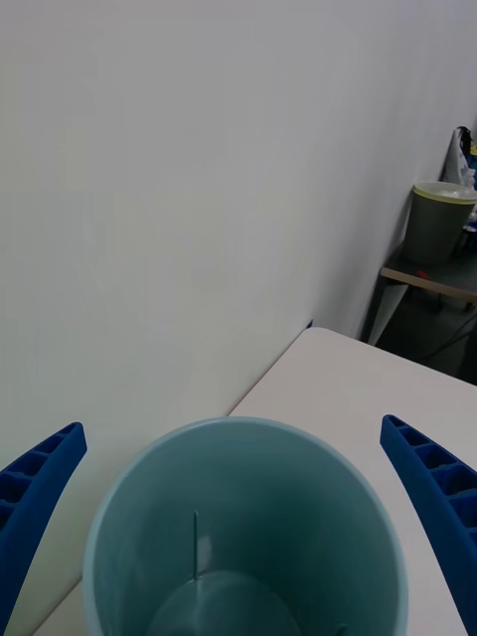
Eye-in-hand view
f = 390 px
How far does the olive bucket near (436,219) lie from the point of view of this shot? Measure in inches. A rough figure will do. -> approx. 49 inches
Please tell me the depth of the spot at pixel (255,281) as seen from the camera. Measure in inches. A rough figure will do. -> approx. 20 inches
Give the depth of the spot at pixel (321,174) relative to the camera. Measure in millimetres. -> approx. 554 millimetres
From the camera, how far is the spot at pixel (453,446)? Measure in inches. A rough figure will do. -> approx. 21 inches
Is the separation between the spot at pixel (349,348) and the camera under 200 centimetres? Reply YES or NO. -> YES
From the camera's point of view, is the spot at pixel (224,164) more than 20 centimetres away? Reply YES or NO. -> YES
